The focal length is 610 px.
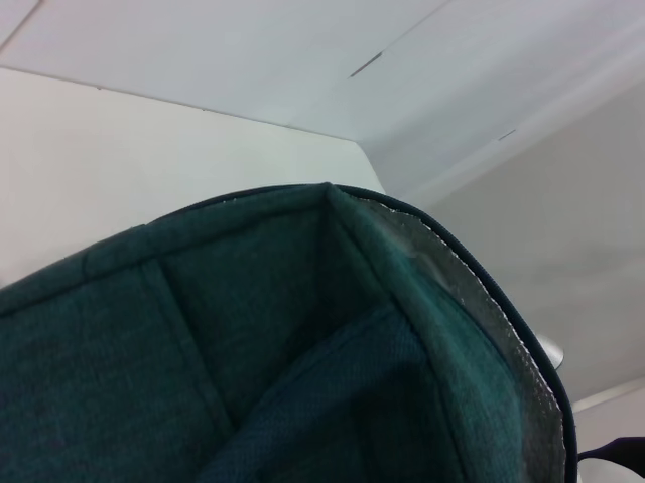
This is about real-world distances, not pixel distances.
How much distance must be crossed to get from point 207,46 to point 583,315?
137.7 centimetres

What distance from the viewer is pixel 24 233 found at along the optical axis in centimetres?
36.6

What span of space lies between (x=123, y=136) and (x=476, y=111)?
0.705 metres

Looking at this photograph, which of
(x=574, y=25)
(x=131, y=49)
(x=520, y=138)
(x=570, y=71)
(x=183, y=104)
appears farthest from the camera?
(x=520, y=138)

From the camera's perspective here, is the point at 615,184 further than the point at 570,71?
Yes

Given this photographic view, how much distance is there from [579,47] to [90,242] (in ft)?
2.765

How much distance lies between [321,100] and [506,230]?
98.6cm

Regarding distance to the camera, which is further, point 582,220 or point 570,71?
point 582,220

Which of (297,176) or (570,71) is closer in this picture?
(297,176)

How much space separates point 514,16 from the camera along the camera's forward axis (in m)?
0.740

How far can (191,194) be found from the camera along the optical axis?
1.706 feet

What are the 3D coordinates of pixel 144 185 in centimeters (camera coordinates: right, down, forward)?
(-13.2, -4.6, 47.5)

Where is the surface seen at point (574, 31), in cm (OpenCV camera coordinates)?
(36.7, -30.3, 88.1)

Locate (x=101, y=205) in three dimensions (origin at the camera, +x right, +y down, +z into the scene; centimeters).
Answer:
(-14.9, -2.7, 42.8)

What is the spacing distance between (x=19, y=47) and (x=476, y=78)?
64.4 centimetres

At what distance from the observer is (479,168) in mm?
1466

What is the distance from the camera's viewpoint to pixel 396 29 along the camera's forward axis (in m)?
0.642

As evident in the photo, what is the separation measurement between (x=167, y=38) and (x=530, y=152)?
46.75 inches

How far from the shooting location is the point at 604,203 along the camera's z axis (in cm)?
147.8

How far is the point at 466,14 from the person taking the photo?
682 mm

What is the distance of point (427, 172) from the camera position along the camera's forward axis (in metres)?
1.286

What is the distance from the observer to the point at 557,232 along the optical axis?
5.047 ft

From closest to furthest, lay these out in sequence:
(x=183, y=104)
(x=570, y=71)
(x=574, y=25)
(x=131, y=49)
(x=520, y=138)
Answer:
(x=131, y=49) < (x=183, y=104) < (x=574, y=25) < (x=570, y=71) < (x=520, y=138)
